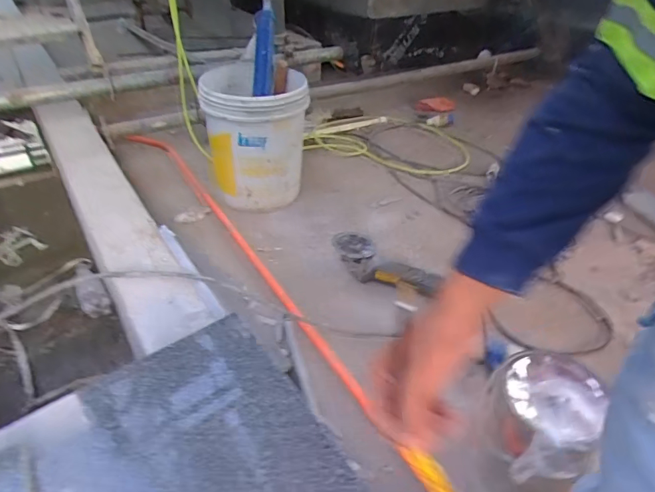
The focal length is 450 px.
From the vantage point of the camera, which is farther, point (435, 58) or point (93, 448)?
point (435, 58)

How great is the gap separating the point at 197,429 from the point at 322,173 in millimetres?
1073

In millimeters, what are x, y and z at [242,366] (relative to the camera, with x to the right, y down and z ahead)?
(-108, 152, 571)

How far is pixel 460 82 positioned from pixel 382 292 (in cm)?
147.3

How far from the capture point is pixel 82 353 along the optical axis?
885 mm

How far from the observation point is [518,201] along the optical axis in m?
0.351

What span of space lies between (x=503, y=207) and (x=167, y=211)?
1.066m

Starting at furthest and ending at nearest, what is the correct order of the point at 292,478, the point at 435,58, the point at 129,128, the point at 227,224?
the point at 435,58 > the point at 129,128 > the point at 227,224 > the point at 292,478

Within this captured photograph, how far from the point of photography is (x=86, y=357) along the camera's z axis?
88.3 cm

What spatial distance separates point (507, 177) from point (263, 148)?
882mm

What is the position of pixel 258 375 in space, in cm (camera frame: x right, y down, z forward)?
(-8.6, 16.1, 56.0)

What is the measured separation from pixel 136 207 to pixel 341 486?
2.339 feet

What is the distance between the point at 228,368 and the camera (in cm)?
56.9

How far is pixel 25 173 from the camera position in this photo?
1358mm

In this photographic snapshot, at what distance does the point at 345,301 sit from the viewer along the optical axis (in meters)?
1.044

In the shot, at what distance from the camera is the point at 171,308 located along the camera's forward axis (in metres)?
0.738

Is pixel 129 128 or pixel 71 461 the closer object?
pixel 71 461

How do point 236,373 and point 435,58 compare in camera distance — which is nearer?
point 236,373

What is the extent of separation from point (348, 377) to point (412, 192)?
0.772m

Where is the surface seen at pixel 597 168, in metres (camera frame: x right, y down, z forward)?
(0.204, -0.058, 0.341)

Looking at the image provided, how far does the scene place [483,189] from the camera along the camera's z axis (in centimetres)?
149.8

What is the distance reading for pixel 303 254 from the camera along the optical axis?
1.182 m

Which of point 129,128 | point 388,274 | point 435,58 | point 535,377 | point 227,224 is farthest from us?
point 435,58
